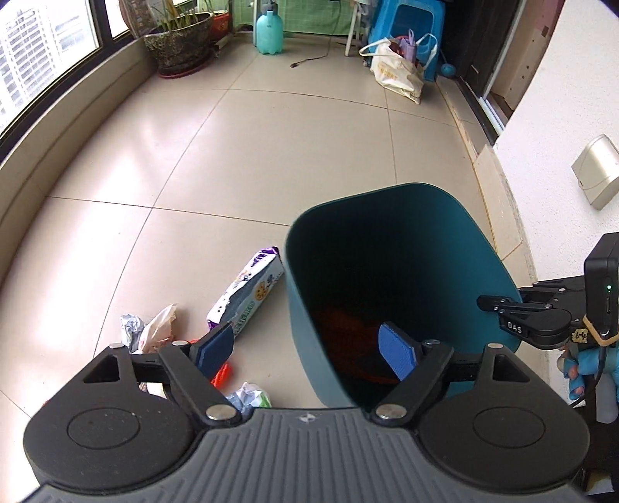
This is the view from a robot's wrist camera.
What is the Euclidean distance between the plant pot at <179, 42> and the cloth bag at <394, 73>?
Approximately 85 centimeters.
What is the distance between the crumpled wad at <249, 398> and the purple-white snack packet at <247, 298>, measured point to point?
Approximately 17 centimeters.
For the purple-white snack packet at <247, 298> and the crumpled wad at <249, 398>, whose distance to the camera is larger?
The purple-white snack packet.
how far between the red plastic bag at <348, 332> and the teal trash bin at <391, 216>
Approximately 22 centimeters.
